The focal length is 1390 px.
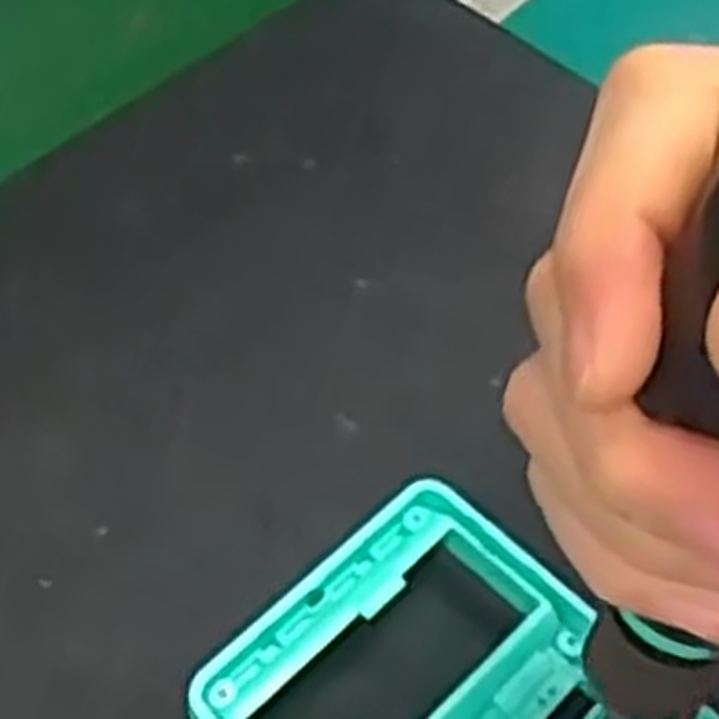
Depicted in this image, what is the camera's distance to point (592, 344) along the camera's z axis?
186 mm

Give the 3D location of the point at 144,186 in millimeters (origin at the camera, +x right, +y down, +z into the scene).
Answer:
(-63, -51, 404)

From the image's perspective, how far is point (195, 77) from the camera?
1.404 ft

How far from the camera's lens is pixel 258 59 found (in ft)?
1.417

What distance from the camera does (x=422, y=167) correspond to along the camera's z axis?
42.7cm

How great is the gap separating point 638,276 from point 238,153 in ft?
0.801

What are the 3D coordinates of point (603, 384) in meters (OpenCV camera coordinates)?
(0.032, 0.003, 0.187)

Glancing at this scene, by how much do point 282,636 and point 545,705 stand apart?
5.7 cm

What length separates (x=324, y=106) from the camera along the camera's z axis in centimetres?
42.5

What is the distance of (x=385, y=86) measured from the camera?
0.435 m

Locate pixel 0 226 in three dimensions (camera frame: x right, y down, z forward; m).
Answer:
(-0.103, -0.038, 0.388)

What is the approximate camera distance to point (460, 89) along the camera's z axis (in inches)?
17.55

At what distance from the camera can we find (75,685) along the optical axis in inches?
12.19

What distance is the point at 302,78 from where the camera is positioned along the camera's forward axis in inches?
16.89
